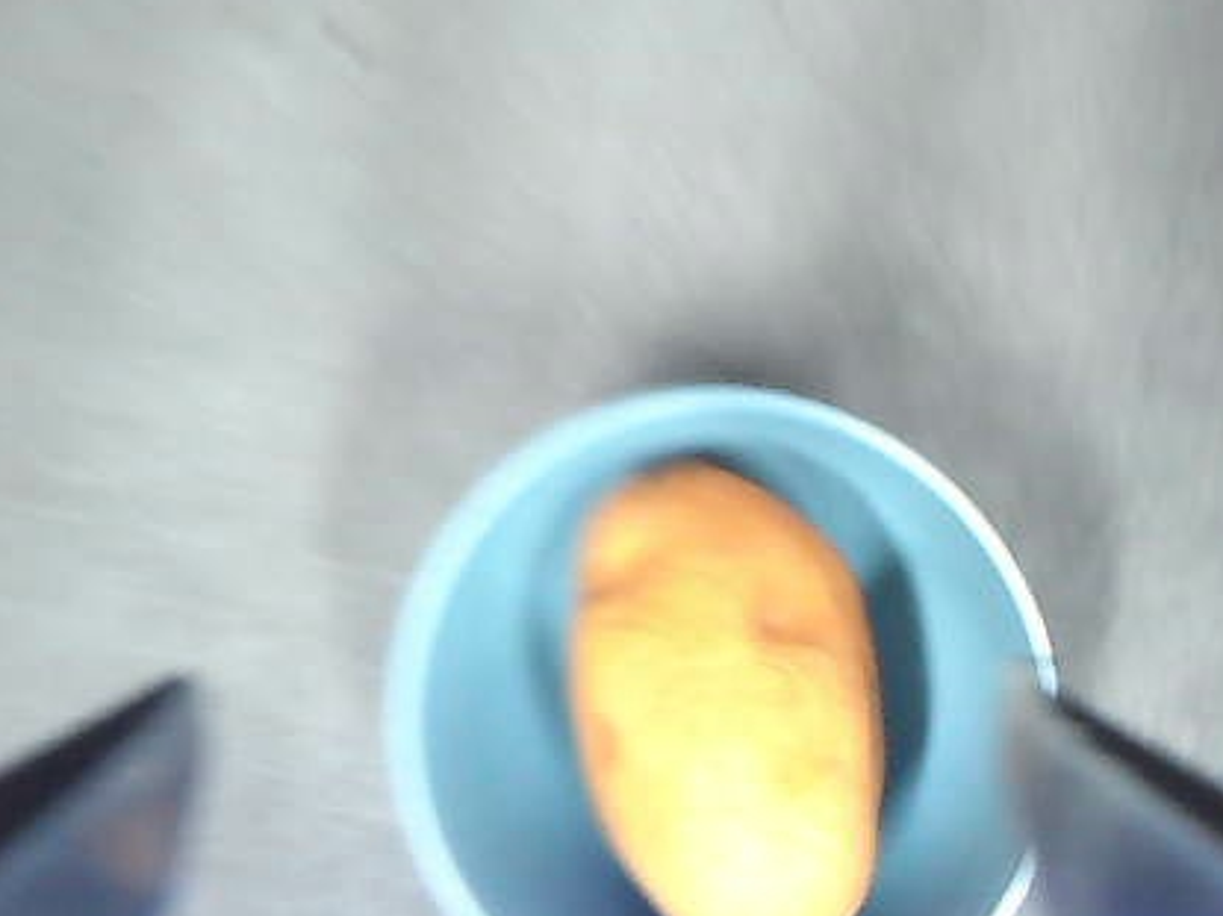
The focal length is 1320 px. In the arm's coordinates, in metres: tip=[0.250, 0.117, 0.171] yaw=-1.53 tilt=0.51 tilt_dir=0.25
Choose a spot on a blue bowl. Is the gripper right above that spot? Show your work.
Blue bowl: pixel (496, 840)
Spot straight below the gripper: (687, 668)
Offset right in the image ≈ -0.038 m
Offset up in the image ≈ -0.034 m
Image right, in the arm's axes = (cos(yaw), sin(yaw)) = (cos(-1.53), sin(-1.53)) = (0.041, -0.999)
Image up, in the arm's axes = (-sin(yaw), cos(yaw)) = (0.999, 0.041)
Move = offset right × image right + offset up × image up = -0.038 × (0.041, -0.999) + (-0.034) × (0.999, 0.041) = (-0.036, 0.037) m
Goal = tip + move = (0.250, 0.117) + (-0.036, 0.037) = (0.214, 0.154) m
Length of the move = √((-0.036)² + 0.037²) = 0.052 m
Lined up (within 0.02 m)? 0.052 ≥ 0.02, so no
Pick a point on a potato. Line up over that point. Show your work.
Potato: pixel (729, 711)
Spot straight below the gripper: (687, 668)
Offset right in the image ≈ 0.008 m
Offset up in the image ≈ -0.007 m
Image right, in the arm's axes = (cos(yaw), sin(yaw)) = (cos(-1.53), sin(-1.53)) = (0.041, -0.999)
Image up, in the arm's axes = (-sin(yaw), cos(yaw)) = (0.999, 0.041)
Move = offset right × image right + offset up × image up = 0.008 × (0.041, -0.999) + (-0.007) × (0.999, 0.041) = (-0.007, -0.008) m
Goal = tip + move = (0.250, 0.117) + (-0.007, -0.008) = (0.243, 0.109) m
Length of the move = √((-0.007)² + (-0.008)²) = 0.011 m
Already lined up (within 0.02 m)? 0.011 < 0.02, so yes
